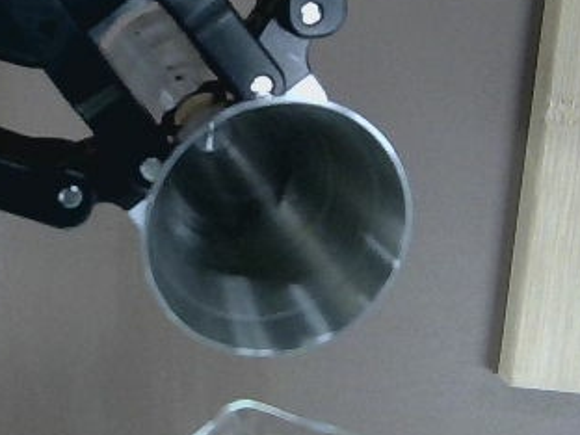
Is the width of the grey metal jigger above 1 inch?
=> yep
